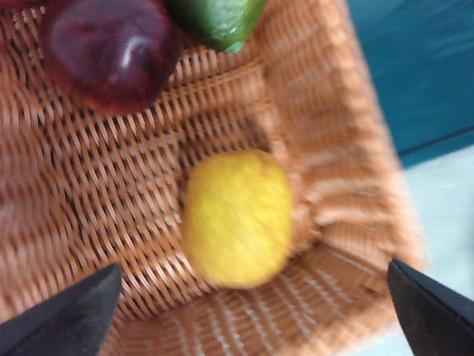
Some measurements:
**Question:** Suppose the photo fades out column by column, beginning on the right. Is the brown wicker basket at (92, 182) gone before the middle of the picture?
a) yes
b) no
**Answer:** b

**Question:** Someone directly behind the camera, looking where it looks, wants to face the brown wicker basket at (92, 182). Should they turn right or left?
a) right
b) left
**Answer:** b

